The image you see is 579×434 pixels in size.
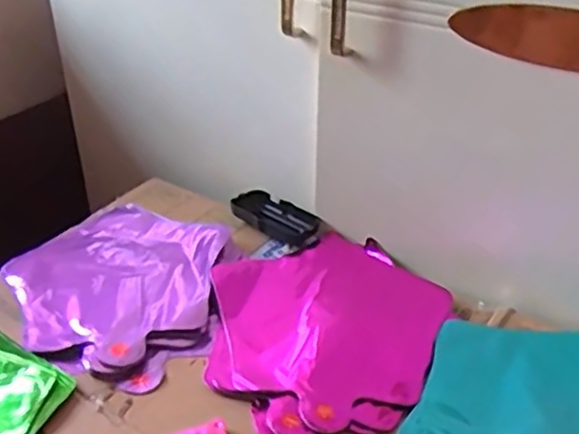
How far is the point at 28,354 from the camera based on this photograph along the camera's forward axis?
63.2 centimetres

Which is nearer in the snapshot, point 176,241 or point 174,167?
point 176,241

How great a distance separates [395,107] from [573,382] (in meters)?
0.316

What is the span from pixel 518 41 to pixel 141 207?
0.495m

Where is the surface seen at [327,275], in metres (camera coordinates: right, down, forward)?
(0.041, 0.063, 0.741)

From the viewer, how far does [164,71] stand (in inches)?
47.13

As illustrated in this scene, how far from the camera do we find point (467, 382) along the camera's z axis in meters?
0.610

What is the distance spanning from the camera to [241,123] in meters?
1.242

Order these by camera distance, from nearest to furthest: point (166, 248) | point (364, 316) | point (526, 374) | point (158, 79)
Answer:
point (526, 374)
point (364, 316)
point (166, 248)
point (158, 79)

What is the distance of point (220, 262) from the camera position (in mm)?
739

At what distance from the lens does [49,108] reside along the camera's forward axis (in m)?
1.142

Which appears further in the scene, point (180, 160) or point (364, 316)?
point (180, 160)

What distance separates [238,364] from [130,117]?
0.740 m

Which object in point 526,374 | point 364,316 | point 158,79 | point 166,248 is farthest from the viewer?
point 158,79

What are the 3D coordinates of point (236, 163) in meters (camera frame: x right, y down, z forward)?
(-0.099, -0.099, 1.266)

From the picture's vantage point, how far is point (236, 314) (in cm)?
67.1

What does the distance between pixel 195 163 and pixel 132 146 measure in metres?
0.122

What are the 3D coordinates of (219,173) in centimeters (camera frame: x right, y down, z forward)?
(-13.1, -8.1, 127.5)

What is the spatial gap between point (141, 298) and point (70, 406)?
0.142 meters

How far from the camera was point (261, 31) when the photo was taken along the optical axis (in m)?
1.129

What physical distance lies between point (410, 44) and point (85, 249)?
0.421 m

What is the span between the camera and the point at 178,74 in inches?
47.09

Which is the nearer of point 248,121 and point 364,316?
point 364,316
